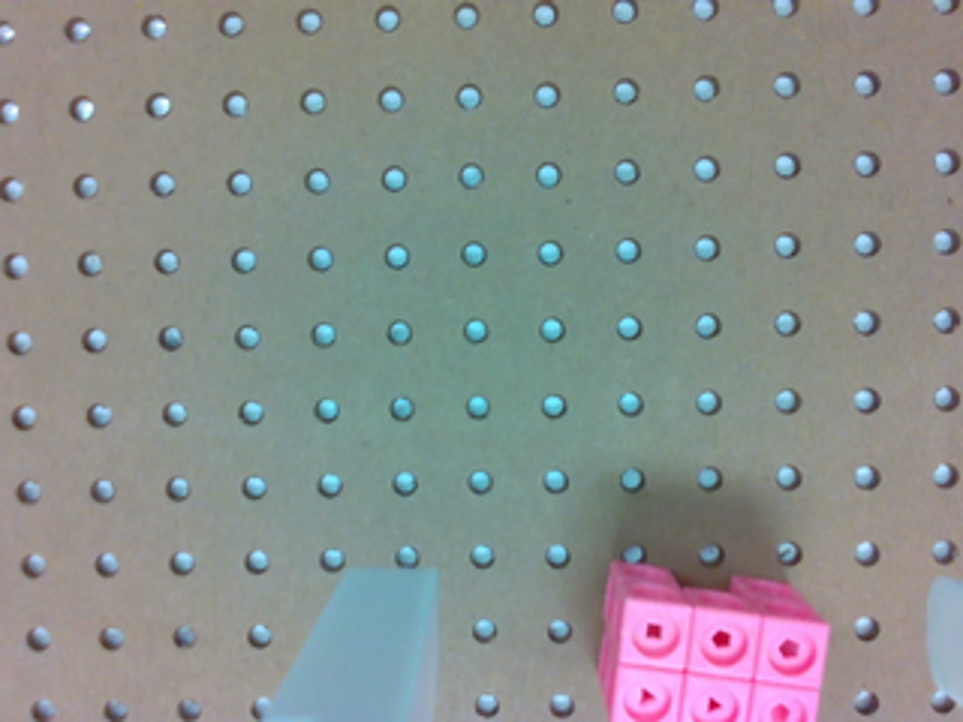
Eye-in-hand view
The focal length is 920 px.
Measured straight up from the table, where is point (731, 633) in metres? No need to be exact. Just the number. 0.04
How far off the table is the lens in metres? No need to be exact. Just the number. 0.29
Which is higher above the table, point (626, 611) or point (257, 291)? point (626, 611)
